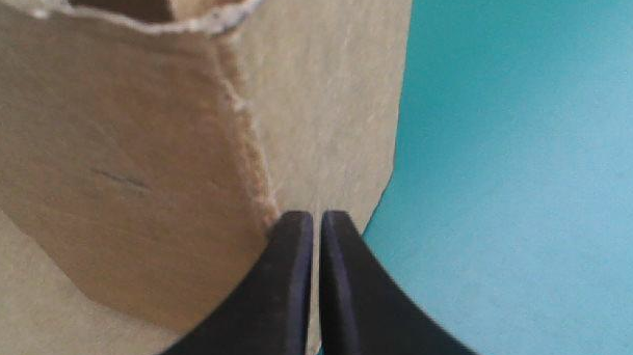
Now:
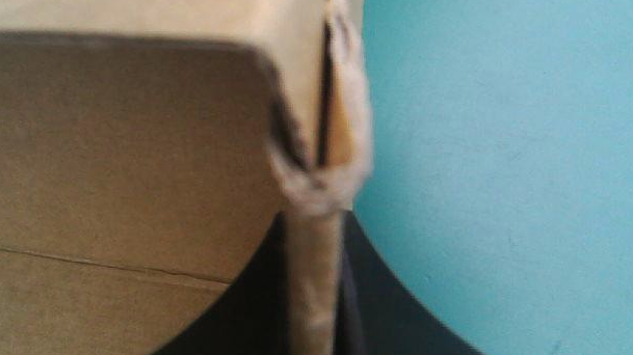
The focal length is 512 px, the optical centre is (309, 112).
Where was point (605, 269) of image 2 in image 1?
out of view
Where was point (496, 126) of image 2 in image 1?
[583, 306]
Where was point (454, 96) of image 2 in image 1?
[537, 248]
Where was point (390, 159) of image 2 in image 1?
[434, 296]
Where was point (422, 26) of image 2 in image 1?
[518, 154]
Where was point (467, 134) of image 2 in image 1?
[542, 302]
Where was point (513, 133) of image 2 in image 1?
[604, 324]
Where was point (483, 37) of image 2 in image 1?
[591, 193]
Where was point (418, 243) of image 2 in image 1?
out of view
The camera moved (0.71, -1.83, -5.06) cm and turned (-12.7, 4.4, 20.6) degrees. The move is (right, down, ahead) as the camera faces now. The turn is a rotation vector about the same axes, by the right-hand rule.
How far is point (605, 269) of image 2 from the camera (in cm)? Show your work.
In image 1: out of view, so can't triangulate
Depth ~ 25.9 cm
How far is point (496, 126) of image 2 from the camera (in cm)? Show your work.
In image 1: (583, 306)
Lens distortion: small
Corrected for the turn = (583, 306) rotated by (12.7, -4.4, -20.6) degrees = (553, 90)
Shift in x = 553 - 496 = 57 px
Pixels from centre = 553 - 309 = 244 px
Depth = (focal length * move right - pixels from centre * move ahead) / shift = (512 * 0.71 - 244 * (-5.06)) / 57 = (363.52 - (-1234.64)) / 57 = 1598.16 / 57 = 28.0 cm
